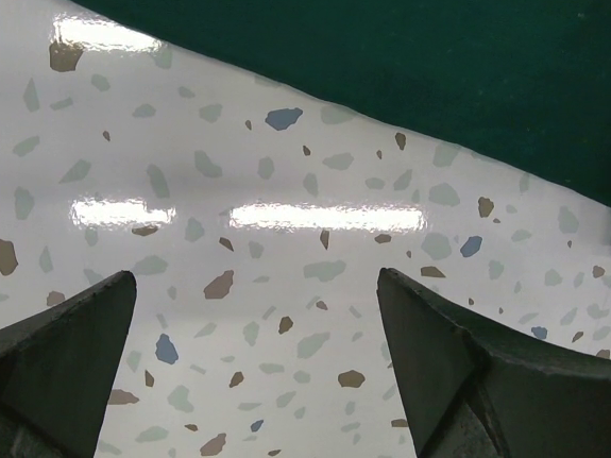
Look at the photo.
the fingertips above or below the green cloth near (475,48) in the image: below
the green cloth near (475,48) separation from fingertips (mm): 173
